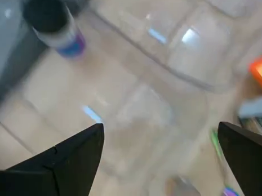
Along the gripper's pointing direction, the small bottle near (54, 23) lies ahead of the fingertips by 0.111 meters.
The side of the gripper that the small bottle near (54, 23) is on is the left.
